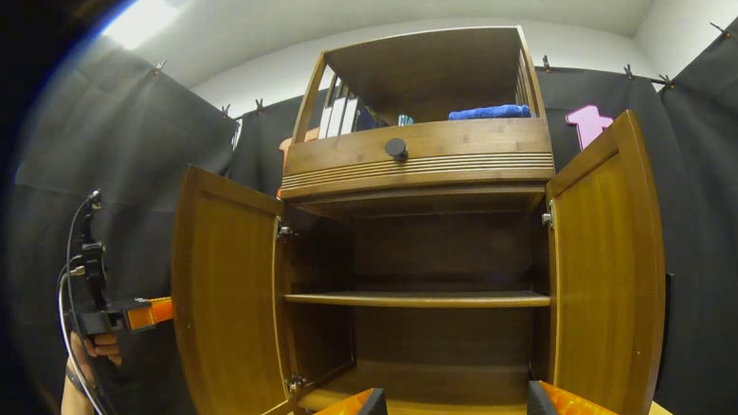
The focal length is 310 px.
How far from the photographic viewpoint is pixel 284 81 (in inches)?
63.61

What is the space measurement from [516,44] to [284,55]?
64.17 inches

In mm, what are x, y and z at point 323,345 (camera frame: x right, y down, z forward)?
(-136, 389, 705)

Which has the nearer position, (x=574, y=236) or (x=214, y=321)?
(x=574, y=236)

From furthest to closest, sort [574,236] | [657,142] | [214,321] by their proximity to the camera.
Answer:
[657,142], [214,321], [574,236]

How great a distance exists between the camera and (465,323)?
782 mm

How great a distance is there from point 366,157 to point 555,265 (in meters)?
0.425

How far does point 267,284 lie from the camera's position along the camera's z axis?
0.564 meters

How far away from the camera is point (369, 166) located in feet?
1.989

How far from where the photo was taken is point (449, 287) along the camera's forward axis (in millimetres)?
815

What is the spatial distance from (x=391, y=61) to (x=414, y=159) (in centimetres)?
54.0

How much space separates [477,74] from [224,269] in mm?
924

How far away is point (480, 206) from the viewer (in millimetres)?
640

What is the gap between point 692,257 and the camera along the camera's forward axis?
567 mm

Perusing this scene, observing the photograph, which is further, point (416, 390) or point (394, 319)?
point (394, 319)

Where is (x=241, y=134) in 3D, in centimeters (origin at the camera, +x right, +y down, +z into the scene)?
(-70.7, -46.5, 150.5)

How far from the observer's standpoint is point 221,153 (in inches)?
53.58

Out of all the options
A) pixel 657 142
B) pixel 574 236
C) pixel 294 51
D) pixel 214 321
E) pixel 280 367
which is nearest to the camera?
pixel 574 236

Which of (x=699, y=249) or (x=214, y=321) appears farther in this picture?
(x=699, y=249)

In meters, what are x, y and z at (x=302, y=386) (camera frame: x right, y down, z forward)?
(-0.183, 0.444, 0.578)

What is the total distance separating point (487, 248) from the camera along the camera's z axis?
80.0cm

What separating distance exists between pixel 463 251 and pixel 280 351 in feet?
1.883

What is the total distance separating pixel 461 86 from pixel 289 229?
0.763 metres
